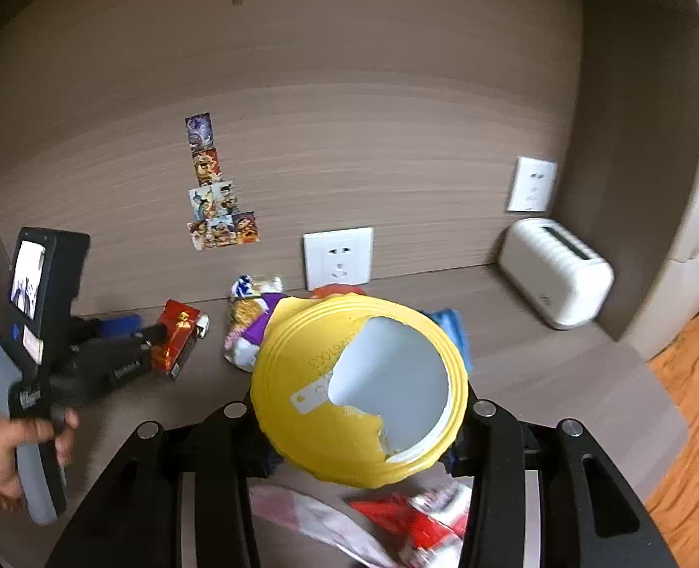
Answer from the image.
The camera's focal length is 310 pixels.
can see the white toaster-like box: Yes.
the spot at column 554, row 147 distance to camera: 35.0 cm.
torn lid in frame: Yes.
